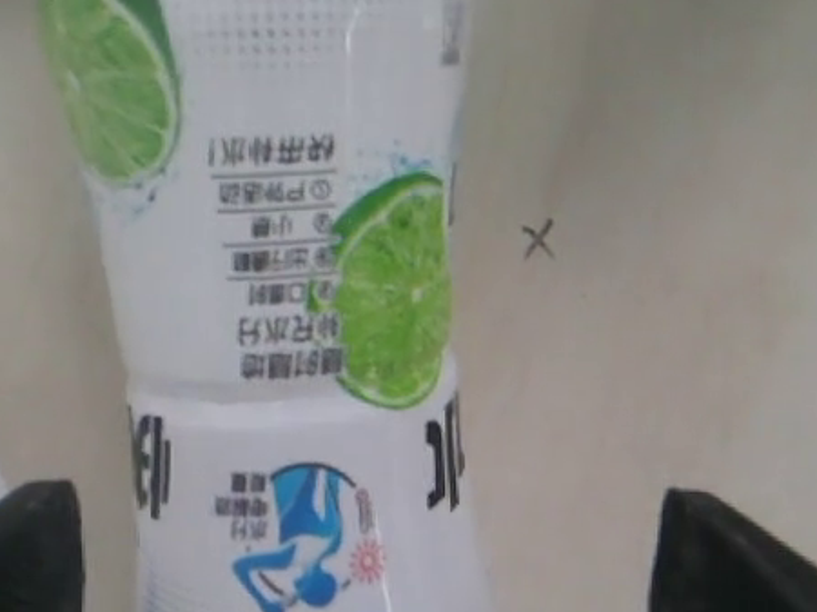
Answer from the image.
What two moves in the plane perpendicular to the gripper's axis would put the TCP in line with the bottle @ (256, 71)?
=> left by 1.7 cm / up by 6.0 cm
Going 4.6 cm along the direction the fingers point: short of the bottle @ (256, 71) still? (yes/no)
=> no
